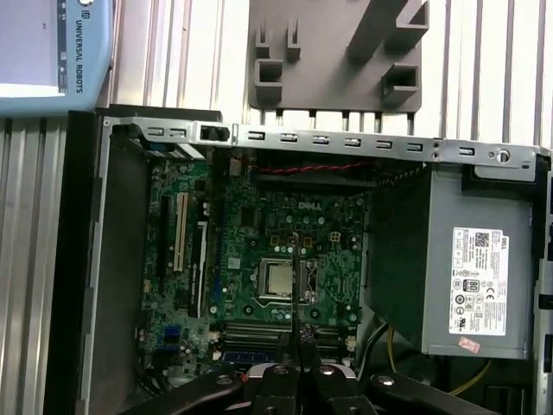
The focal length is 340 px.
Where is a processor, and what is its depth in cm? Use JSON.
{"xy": [278, 278], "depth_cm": 38.1}
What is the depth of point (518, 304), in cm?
24.9
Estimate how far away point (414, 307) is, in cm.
26.4
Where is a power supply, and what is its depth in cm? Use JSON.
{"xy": [471, 277], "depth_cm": 24.9}
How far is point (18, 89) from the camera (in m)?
0.37
